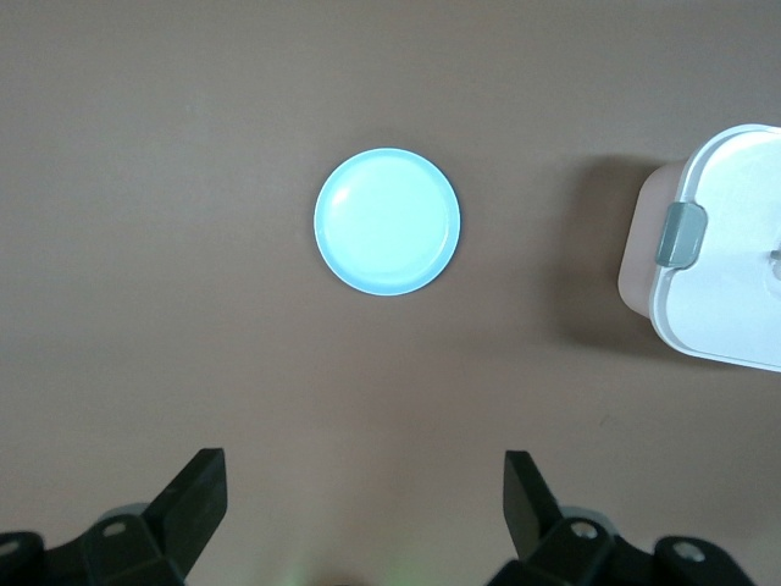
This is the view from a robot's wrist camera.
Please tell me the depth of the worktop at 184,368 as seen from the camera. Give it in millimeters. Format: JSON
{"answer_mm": 655}
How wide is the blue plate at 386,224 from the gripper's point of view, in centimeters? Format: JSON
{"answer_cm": 18.8}
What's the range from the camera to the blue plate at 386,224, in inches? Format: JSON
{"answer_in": 24.3}
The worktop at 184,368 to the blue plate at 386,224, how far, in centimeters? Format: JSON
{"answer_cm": 34.3}
